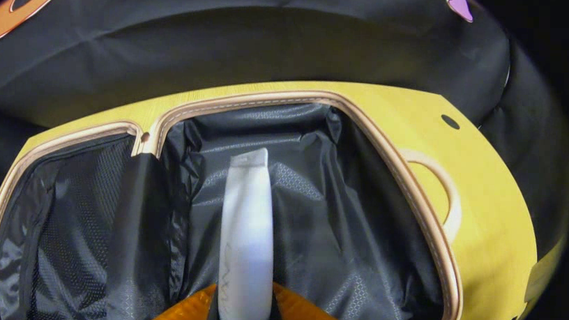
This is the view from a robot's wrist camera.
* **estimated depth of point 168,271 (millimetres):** 129
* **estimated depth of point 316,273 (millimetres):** 172
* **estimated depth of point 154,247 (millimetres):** 123
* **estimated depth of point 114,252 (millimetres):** 101
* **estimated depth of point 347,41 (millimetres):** 356
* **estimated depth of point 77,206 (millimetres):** 144
